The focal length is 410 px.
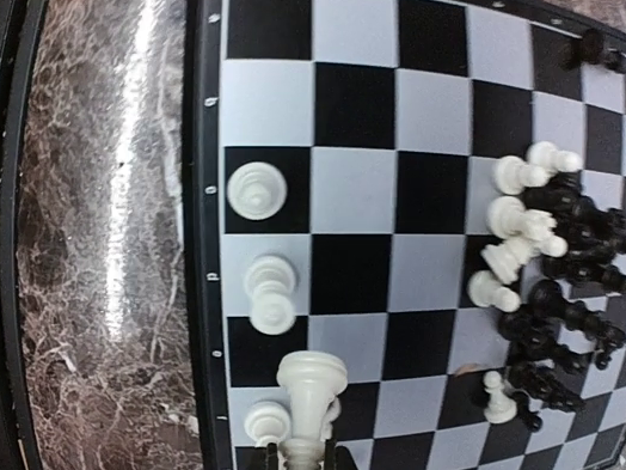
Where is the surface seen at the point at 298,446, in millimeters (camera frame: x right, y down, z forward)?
(-3, 50, 88)

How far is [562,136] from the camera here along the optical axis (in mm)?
158

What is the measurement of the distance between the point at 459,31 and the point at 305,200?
0.093 meters

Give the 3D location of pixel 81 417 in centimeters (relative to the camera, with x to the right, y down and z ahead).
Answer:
(-11.4, 9.0, 16.6)

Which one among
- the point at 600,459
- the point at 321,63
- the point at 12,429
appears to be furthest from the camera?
the point at 600,459

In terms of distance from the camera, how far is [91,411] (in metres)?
0.166

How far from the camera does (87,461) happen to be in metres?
0.171

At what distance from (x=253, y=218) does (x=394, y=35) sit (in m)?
0.087

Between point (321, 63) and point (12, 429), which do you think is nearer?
point (321, 63)

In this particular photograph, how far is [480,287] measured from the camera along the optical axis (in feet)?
0.514

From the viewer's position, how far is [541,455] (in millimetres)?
192

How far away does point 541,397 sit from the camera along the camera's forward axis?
0.506 ft

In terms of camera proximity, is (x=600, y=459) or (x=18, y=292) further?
(x=600, y=459)

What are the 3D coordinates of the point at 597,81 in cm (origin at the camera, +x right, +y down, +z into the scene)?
(13.8, -7.5, 15.6)

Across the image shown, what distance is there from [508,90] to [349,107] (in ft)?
0.229

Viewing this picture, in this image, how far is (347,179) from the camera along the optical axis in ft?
0.484

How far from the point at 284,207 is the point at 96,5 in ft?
0.388

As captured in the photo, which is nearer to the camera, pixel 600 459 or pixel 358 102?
pixel 358 102

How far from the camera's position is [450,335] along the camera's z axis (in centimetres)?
16.5

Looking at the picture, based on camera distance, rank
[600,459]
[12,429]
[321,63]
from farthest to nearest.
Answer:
1. [600,459]
2. [12,429]
3. [321,63]

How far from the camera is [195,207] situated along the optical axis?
0.141 m

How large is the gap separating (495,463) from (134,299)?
0.204 metres

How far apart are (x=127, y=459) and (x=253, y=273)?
13.0cm
